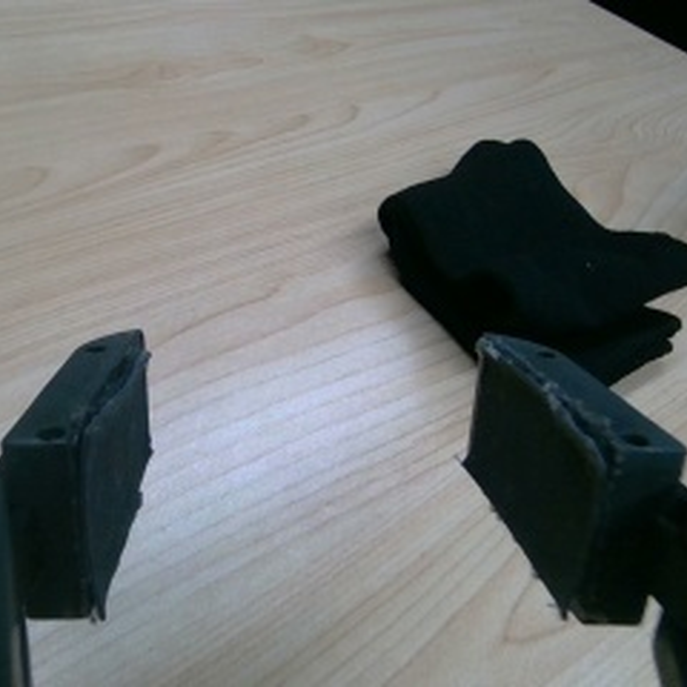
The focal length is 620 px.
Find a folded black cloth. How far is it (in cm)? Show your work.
Location: (530, 259)
Edge pixels: (408, 188), (662, 354)
Size in the image = √((662 - 408)² + (354 - 188)²) = 303 px
Physical size ≈ 10.9 cm
Distance from the camera = focal length · physical size / size in the image = 620 · 10.9 / 303 = 22.3 cm
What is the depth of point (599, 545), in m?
0.07
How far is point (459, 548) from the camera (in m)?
0.17
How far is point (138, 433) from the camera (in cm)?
8.9
